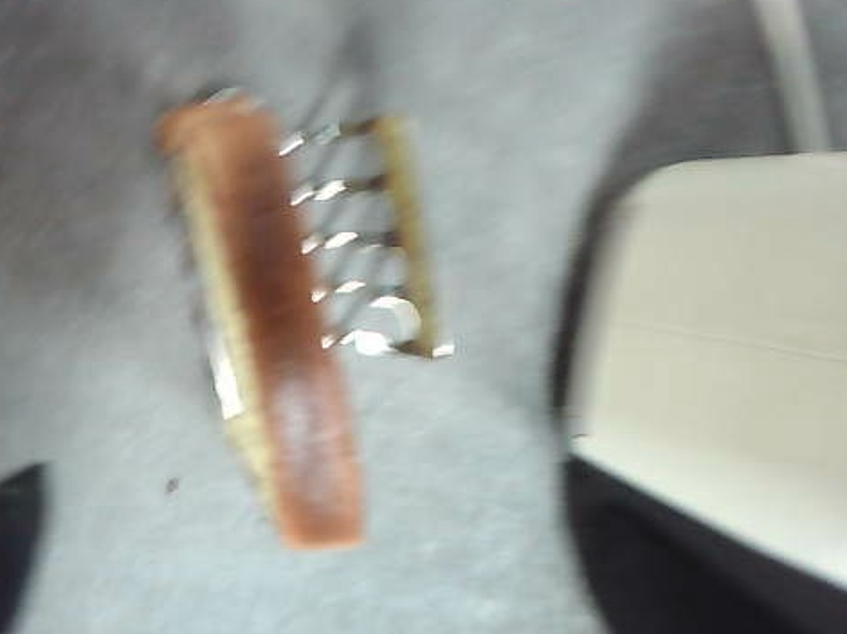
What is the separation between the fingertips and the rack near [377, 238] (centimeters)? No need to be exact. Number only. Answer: 21
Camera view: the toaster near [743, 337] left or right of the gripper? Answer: right
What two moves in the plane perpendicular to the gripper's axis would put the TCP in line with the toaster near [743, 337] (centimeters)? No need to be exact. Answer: 15 right, then 3 down
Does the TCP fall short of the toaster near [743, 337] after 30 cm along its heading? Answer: nope
